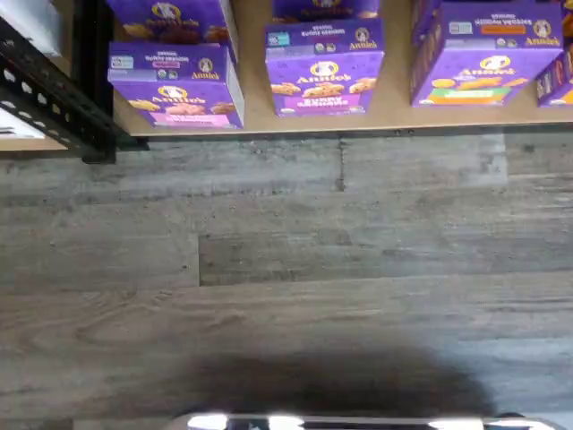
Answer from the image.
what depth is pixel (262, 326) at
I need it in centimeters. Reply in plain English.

The depth at pixel (262, 326) is 85.0 centimeters.

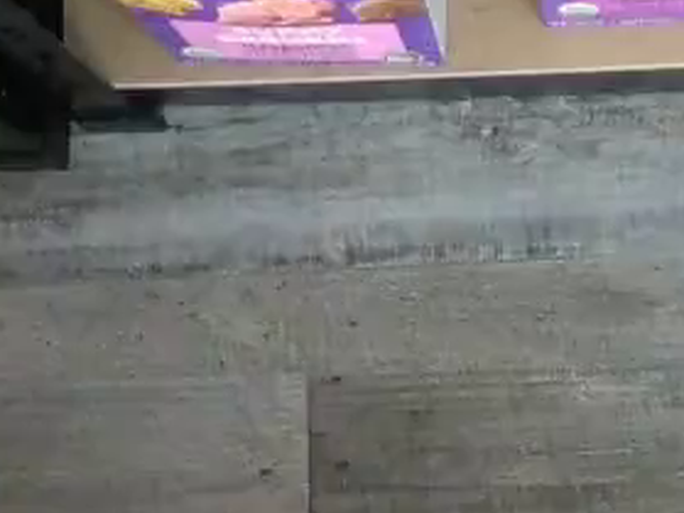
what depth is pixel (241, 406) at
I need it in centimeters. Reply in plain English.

The depth at pixel (241, 406) is 81.4 centimeters.

